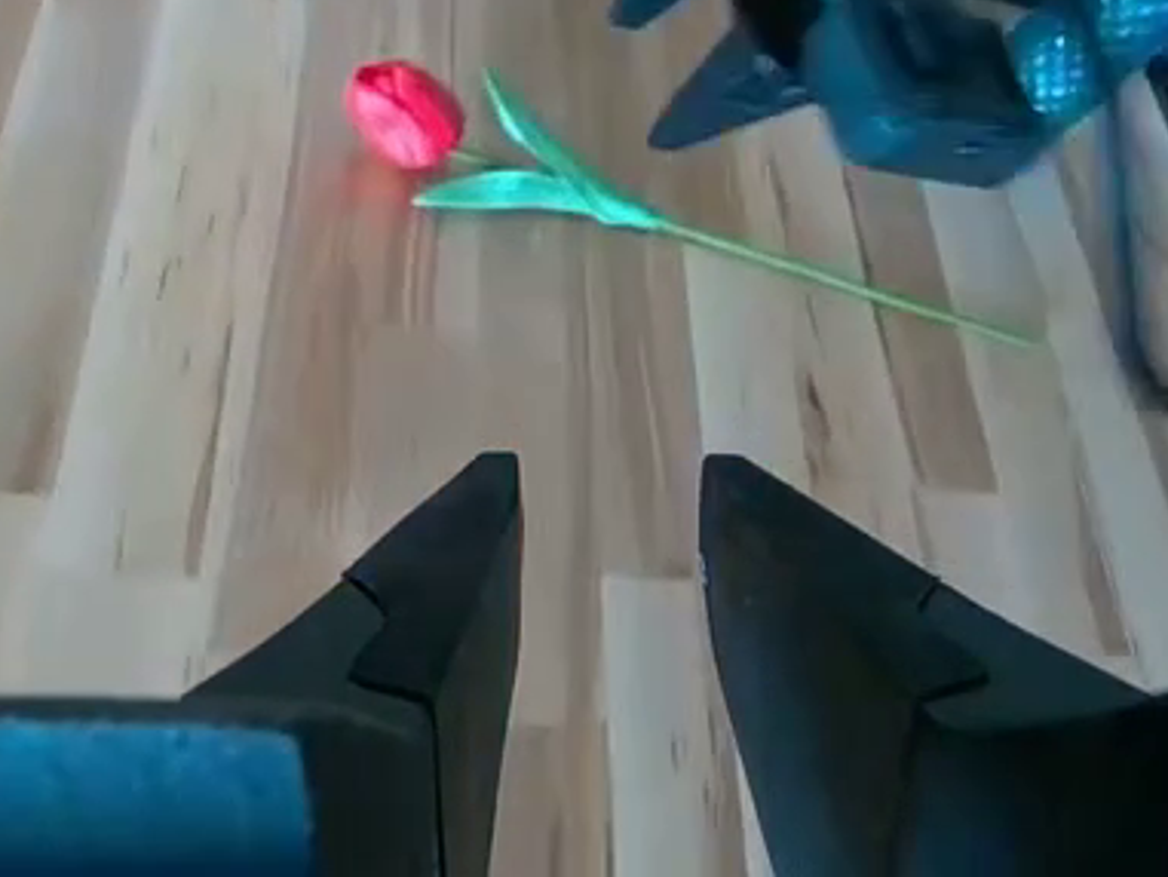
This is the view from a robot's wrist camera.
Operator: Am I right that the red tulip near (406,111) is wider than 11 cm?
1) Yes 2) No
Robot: 2
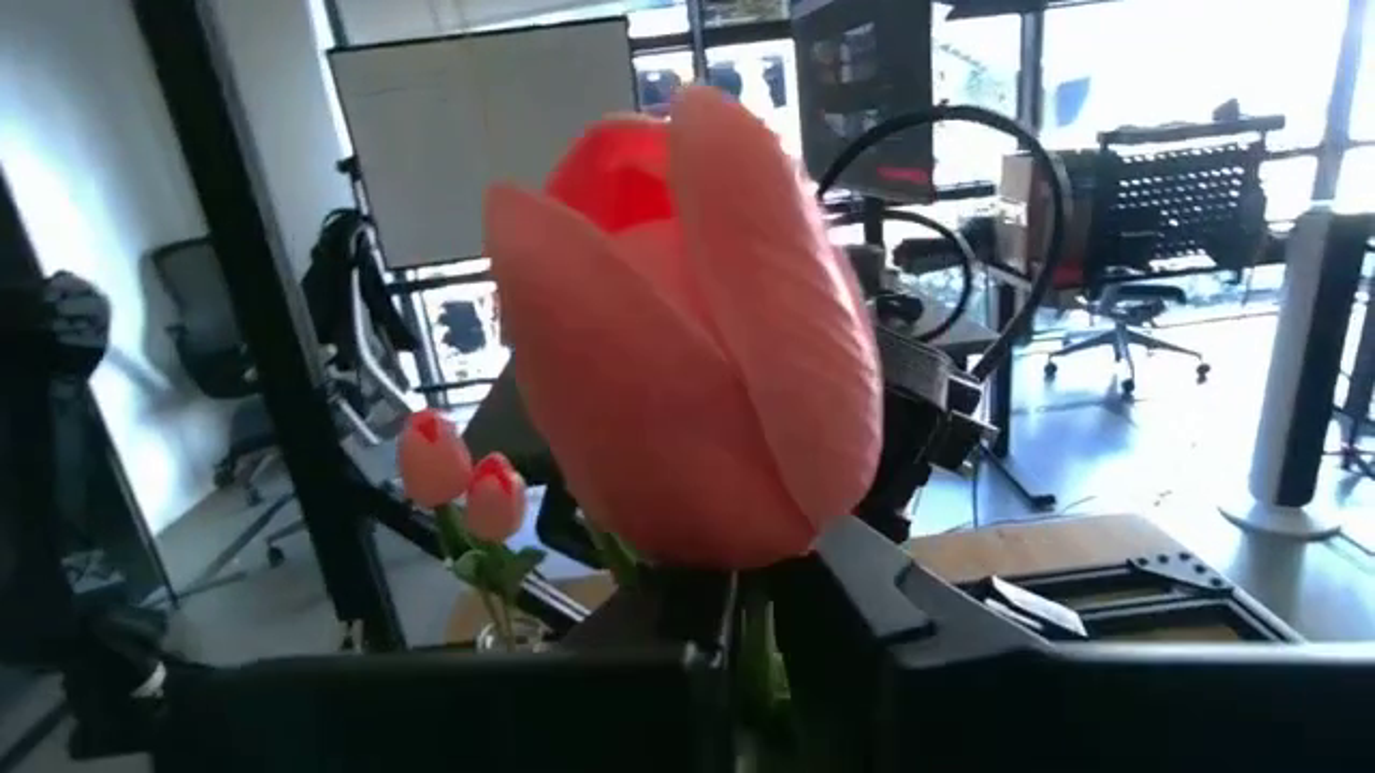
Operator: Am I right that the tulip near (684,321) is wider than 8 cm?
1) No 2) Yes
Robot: 1
